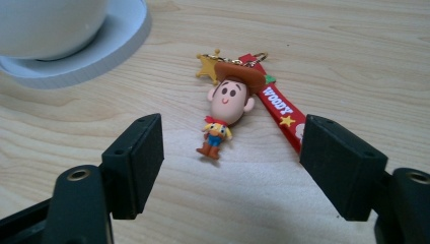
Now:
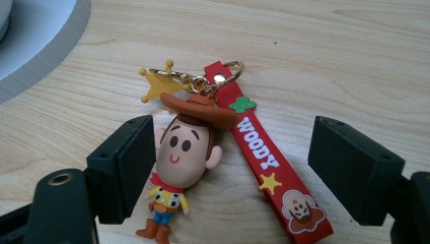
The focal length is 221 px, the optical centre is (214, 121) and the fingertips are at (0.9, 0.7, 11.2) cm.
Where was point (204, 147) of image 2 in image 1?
[244, 96]
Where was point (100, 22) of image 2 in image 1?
[160, 31]
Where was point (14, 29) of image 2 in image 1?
[102, 33]
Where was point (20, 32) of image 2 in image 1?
[107, 34]
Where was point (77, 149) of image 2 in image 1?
[148, 107]
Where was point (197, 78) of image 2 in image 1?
[235, 61]
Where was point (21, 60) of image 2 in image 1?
[108, 50]
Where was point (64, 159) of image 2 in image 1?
[138, 112]
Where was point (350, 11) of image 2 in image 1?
[341, 27]
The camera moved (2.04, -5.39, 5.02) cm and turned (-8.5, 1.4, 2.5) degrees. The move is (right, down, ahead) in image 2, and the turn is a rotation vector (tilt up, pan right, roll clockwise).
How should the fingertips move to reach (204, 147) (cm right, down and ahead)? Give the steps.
In image 1: (244, 96)
Lens distortion: small
With the camera's turn undone = (244, 96) rotated by (8.5, -1.4, -2.5) degrees = (237, 61)
Parallax in y = 61 - 147 = -86 px
Pixels from centre = 61 - 121 = -60 px
Depth = (focal length · move down - pixels from centre · move ahead) / parallax = (221 · (-5.39) - (-60) · 5.02) / (-86) = (-1191.19 - (-301.2)) / (-86) = -889.99 / (-86) = 10.3 cm
Right of the camera = (x - centre x) · depth / focal length = (204 - 214) · 10.3 / 221 = -0.5 cm
Down from the camera = (y - centre y) · depth / focal length = (147 - 121) · 10.3 / 221 = 1.2 cm
Offset = (right, down, depth) - fingertips = (-0.5, 1.2, 10.3) - (0.9, 0.7, 11.2) = (-1.4, 0.5, -0.9) cm
Would closing now pinch that exact spot? yes
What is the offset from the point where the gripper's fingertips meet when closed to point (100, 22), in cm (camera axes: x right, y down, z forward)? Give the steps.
In image 1: (160, 31)
Lens distortion: small
With the camera's turn undone = (160, 31) rotated by (8.5, -1.4, -2.5) degrees = (145, -8)
Parallax in x = 145 - 100 = 45 px
Pixels from centre = 145 - 214 = -69 px
Depth = (focal length · move right - pixels from centre · move ahead) / parallax = (221 · 2.04 - (-69) · 5.02) / 45 = (450.84 - (-346.38)) / 45 = 797.22 / 45 = 17.7 cm
Right of the camera = (x - centre x) · depth / focal length = (100 - 214) · 17.7 / 221 = -9.1 cm
Down from the camera = (y - centre y) · depth / focal length = (22 - 121) · 17.7 / 221 = -7.9 cm
Offset = (right, down, depth) - fingertips = (-9.1, -7.9, 17.7) - (0.9, 0.7, 11.2) = (-10.0, -8.6, 6.5) cm
Would closing now pinch that exact spot? no
